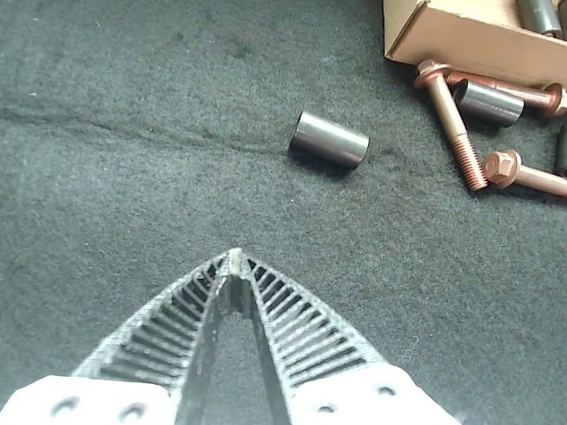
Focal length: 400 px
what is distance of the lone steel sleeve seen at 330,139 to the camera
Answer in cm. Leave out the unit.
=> 18.1
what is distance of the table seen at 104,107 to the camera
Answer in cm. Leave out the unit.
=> 17.6
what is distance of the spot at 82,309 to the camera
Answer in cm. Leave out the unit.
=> 14.7
